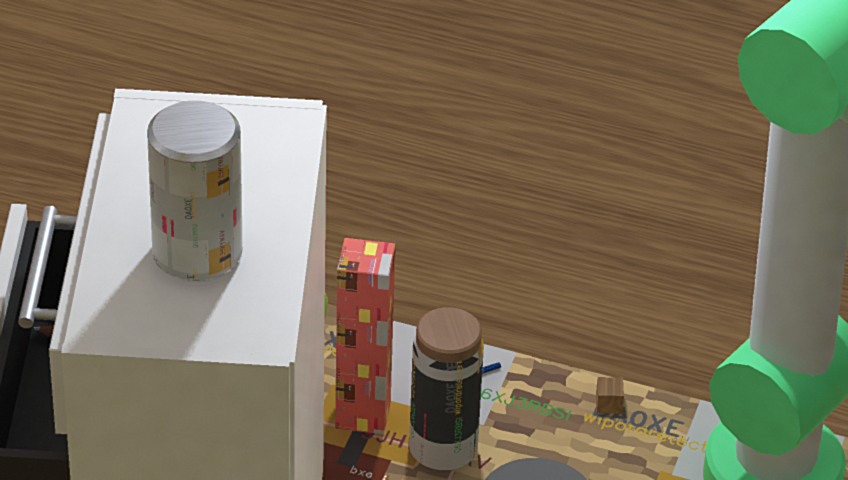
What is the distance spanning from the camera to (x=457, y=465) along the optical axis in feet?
8.591

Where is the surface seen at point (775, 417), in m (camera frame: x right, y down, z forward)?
(0.290, 0.146, 2.502)

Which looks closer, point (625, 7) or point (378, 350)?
point (378, 350)

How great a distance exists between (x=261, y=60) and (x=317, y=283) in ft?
5.400

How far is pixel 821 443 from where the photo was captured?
2.615 metres

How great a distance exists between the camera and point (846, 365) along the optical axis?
252.4 centimetres

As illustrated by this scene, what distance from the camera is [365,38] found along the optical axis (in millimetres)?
4027

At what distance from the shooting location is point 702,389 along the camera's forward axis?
11.685 feet

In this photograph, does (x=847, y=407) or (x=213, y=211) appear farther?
(x=847, y=407)

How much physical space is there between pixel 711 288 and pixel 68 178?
2.675 ft

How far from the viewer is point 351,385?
2.620m

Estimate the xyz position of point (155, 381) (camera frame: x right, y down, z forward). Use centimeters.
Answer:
(-19.1, 10.0, 215.3)

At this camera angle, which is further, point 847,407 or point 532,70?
point 532,70

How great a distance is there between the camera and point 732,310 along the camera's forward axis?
12.015 feet

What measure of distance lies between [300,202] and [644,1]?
1904 millimetres

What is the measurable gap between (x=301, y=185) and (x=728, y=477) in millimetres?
525

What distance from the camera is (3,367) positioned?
230.7 cm
